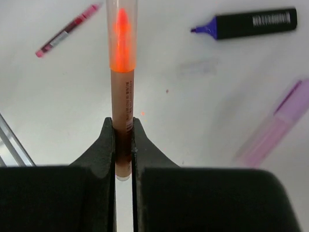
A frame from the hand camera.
Query: What's the camera's distance to the orange pen seen at (121, 77)? Round it. Use a full sentence.
Result: Seen from the camera, the orange pen seen at (121, 77) lies at a depth of 12cm.
Query: Tell me the distance between the camera and the pink-lilac pen seen at (277, 123). Round it. Use a full sentence.
Result: The pink-lilac pen seen at (277, 123) appears at a camera distance of 21cm.
